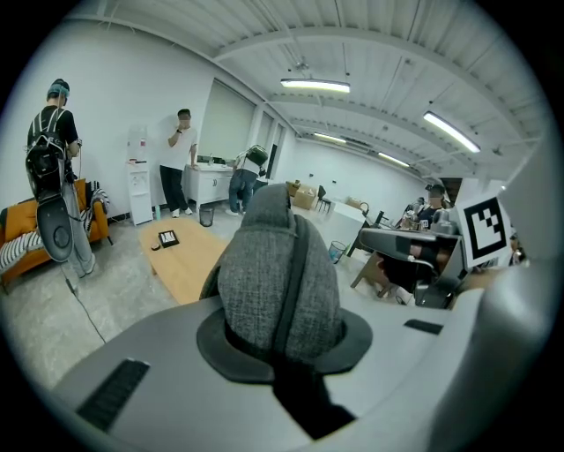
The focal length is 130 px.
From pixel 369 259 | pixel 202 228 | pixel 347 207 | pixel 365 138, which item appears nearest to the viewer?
pixel 202 228

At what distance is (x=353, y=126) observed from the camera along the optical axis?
299.8 cm

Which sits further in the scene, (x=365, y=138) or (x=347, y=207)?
(x=365, y=138)

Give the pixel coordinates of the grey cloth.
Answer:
(278, 283)

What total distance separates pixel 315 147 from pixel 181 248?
19.189ft

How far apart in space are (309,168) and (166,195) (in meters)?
5.17

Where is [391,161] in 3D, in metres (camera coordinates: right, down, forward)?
(4.187, -2.328, 3.848)

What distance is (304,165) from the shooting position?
5410 mm

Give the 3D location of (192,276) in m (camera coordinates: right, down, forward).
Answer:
(-0.438, 0.265, 0.567)

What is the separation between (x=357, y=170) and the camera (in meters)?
4.68

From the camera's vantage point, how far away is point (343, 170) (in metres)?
4.89

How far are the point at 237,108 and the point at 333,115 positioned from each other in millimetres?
2408

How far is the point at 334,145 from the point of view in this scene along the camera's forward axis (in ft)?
14.84

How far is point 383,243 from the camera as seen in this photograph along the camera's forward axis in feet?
0.45

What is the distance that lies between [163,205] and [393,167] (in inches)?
265.68

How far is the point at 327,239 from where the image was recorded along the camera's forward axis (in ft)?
7.69

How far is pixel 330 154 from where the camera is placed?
4.91m

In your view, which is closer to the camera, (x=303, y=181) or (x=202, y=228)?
(x=202, y=228)
